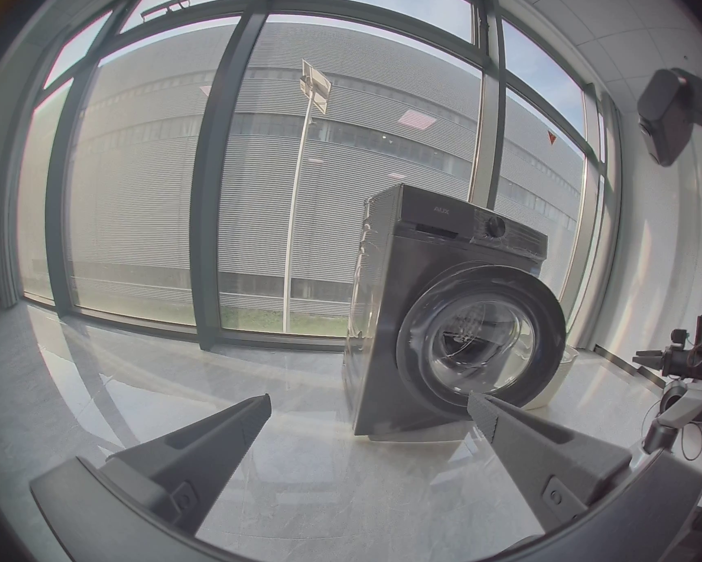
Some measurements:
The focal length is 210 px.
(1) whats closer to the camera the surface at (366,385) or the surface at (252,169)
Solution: the surface at (366,385)
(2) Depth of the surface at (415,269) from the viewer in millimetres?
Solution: ~496 mm
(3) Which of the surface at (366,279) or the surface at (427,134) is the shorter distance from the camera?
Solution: the surface at (366,279)
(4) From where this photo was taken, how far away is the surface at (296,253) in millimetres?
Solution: ~1076 mm
